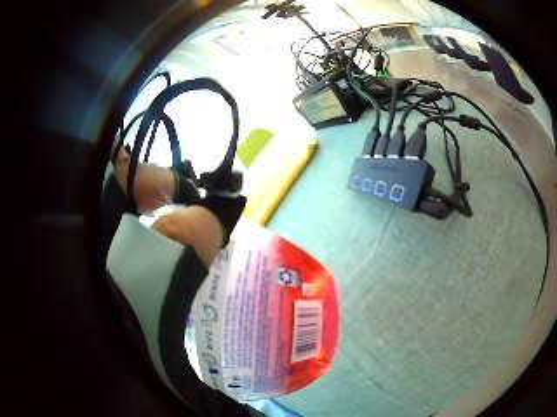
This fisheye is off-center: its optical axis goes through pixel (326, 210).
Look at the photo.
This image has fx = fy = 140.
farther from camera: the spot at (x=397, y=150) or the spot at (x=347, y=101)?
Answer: The spot at (x=347, y=101).
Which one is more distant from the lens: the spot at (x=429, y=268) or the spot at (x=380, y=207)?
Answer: The spot at (x=380, y=207).
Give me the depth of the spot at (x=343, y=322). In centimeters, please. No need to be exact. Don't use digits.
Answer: Eleven centimetres.
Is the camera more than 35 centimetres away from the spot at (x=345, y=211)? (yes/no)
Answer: No.
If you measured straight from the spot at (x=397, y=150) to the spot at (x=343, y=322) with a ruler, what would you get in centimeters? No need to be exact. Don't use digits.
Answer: Seventeen centimetres.
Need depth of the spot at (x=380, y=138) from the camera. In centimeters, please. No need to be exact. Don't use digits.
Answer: Fourteen centimetres.
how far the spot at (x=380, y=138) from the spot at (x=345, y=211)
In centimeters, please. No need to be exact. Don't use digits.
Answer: Ten centimetres.
